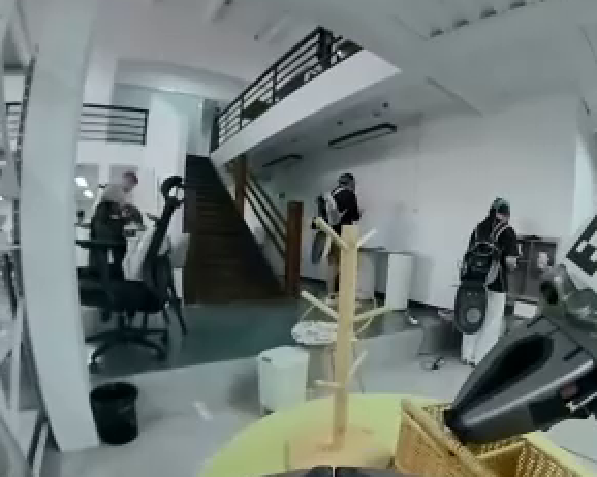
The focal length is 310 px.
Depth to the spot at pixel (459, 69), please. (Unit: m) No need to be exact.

2.7 metres.

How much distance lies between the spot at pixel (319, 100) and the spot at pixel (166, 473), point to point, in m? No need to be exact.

3.7 metres.

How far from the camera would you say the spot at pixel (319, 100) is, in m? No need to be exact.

3.6 metres.

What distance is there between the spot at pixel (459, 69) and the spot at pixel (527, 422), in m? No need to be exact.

3.4 metres.

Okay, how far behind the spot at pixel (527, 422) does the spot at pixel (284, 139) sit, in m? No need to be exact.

4.7 metres.

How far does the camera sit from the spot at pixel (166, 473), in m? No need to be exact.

1.1 metres.

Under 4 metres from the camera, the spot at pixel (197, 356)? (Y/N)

Y.

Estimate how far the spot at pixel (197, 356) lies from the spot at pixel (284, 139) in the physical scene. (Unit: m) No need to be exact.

3.8 metres.

